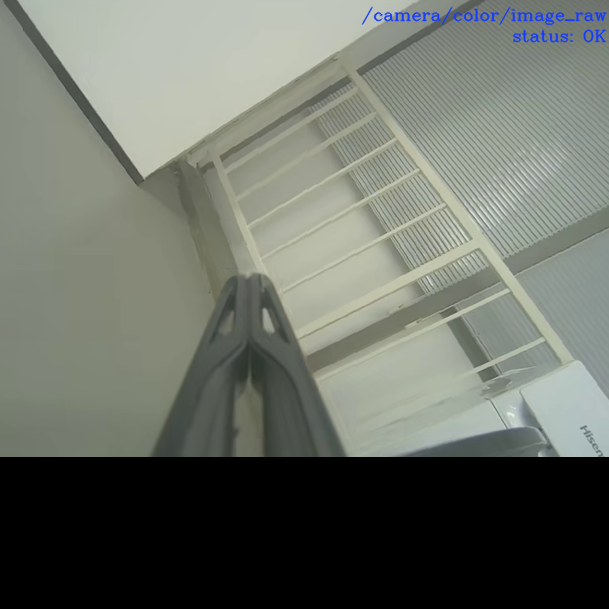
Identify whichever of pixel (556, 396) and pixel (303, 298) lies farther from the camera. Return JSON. {"answer": "pixel (303, 298)"}
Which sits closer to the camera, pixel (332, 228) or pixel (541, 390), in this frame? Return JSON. {"answer": "pixel (541, 390)"}
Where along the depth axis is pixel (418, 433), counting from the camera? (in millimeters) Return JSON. {"answer_mm": 501}
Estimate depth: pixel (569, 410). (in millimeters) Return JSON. {"answer_mm": 455}
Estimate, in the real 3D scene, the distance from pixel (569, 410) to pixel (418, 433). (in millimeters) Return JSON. {"answer_mm": 172}
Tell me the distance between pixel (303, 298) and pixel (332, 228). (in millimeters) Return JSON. {"answer_mm": 264}
